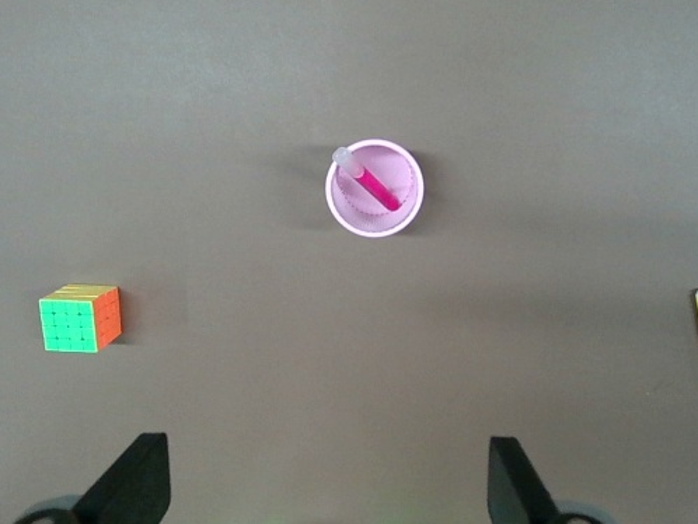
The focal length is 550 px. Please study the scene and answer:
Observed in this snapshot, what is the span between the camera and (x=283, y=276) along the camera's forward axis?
624mm

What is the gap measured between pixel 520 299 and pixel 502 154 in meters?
0.164

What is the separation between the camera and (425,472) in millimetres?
674

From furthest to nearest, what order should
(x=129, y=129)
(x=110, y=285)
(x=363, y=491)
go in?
(x=363, y=491) → (x=110, y=285) → (x=129, y=129)

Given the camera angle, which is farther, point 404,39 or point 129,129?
point 129,129

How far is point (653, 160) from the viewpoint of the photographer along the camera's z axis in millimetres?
571

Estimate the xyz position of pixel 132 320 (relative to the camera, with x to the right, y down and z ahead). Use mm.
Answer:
(-256, 69, 648)

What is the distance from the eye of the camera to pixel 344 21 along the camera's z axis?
55.7 centimetres

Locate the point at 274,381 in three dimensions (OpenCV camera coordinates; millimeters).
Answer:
(-90, 144, 657)

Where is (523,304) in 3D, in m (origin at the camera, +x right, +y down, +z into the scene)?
(0.200, 0.049, 0.616)

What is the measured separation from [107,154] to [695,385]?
0.727 m

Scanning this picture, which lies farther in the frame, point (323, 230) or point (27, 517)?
point (323, 230)

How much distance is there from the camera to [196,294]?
0.636m

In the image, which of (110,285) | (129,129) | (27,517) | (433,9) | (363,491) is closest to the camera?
(27,517)

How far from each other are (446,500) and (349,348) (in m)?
0.240

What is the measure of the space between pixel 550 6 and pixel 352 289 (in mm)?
361

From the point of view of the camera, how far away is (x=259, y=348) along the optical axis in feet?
2.123

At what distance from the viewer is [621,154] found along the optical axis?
0.572 m

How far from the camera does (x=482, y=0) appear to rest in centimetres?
54.4

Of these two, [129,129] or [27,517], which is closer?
[27,517]

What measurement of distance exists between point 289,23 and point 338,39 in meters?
0.053

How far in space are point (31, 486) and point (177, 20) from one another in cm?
61.2

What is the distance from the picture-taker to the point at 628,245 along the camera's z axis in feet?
1.949
